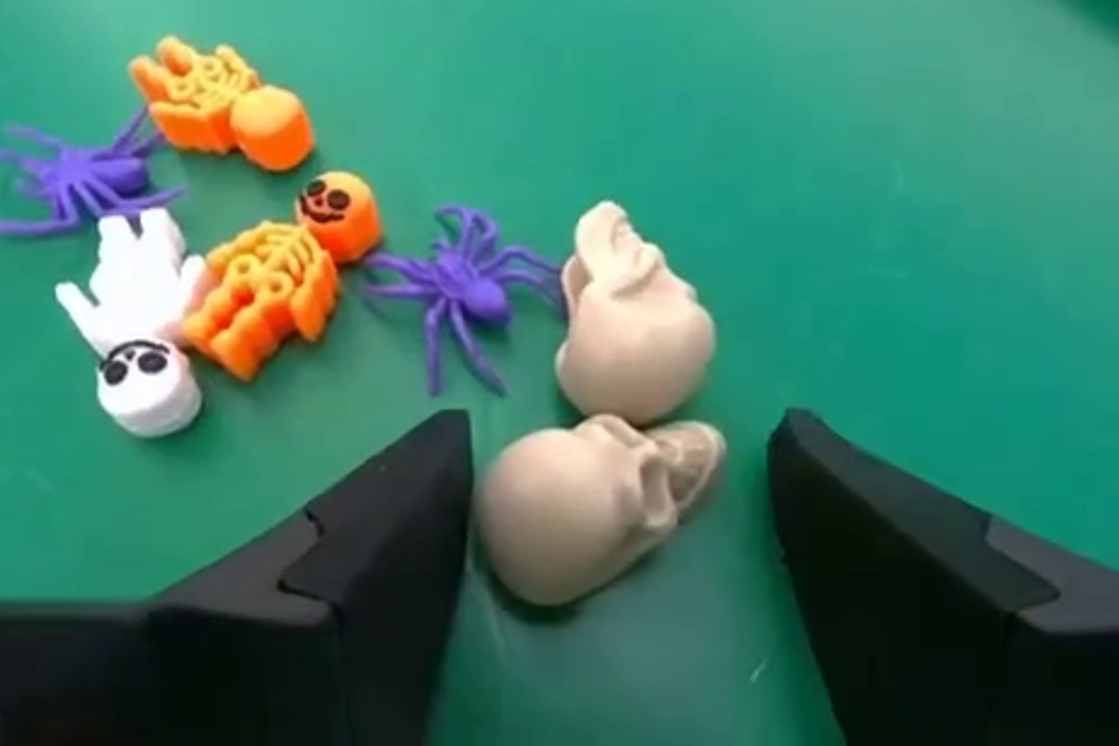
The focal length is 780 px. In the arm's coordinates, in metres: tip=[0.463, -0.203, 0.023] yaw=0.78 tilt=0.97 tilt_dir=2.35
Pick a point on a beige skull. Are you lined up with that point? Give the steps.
Beige skull: pixel (587, 497)
Spot straight below the gripper: (621, 445)
Offset right in the image ~ -0.006 m
Offset up in the image ~ -0.013 m
Image right, in the arm's axes = (cos(yaw), sin(yaw)) = (cos(0.78), sin(0.78)) = (0.711, 0.703)
Image up, in the arm's axes = (-sin(yaw), cos(yaw)) = (-0.703, 0.711)
Move = offset right * image right + offset up * image up = -0.006 * (0.711, 0.703) + (-0.013) * (-0.703, 0.711) = (0.005, -0.013) m
Target = tip + move = (0.463, -0.203) + (0.005, -0.013) = (0.468, -0.216) m
Distance to move = sqrt(0.005**2 + (-0.013)**2) = 0.014 m
Lined up (within 0.02 m)? 0.014 < 0.02, so yes
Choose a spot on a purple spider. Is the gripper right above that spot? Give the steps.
Purple spider: pixel (466, 289)
Spot straight below the gripper: (621, 445)
Offset right in the image ~ -0.022 m
Offset up in the image ~ 0.023 m
Image right, in the arm's axes = (cos(yaw), sin(yaw)) = (cos(0.78), sin(0.78)) = (0.711, 0.703)
Image up, in the arm's axes = (-sin(yaw), cos(yaw)) = (-0.703, 0.711)
Move = offset right * image right + offset up * image up = -0.022 * (0.711, 0.703) + 0.023 * (-0.703, 0.711) = (-0.032, 0.001) m
Target = tip + move = (0.463, -0.203) + (-0.032, 0.001) = (0.431, -0.202) m
Distance to move = sqrt((-0.032)**2 + 0.001**2) = 0.032 m
Lined up (within 0.02 m)? 0.032 >= 0.02, so no
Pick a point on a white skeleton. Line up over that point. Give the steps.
White skeleton: pixel (141, 328)
Spot straight below the gripper: (621, 445)
Offset right in the image ~ -0.067 m
Offset up in the image ~ 0.014 m
Image right, in the arm's axes = (cos(yaw), sin(yaw)) = (cos(0.78), sin(0.78)) = (0.711, 0.703)
Image up, in the arm's axes = (-sin(yaw), cos(yaw)) = (-0.703, 0.711)
Move = offset right * image right + offset up * image up = -0.067 * (0.711, 0.703) + 0.014 * (-0.703, 0.711) = (-0.057, -0.037) m
Target = tip + move = (0.463, -0.203) + (-0.057, -0.037) = (0.406, -0.240) m
Distance to move = sqrt((-0.057)**2 + (-0.037)**2) = 0.068 m
Lined up already (within 0.02 m)? 0.068 >= 0.02, so no
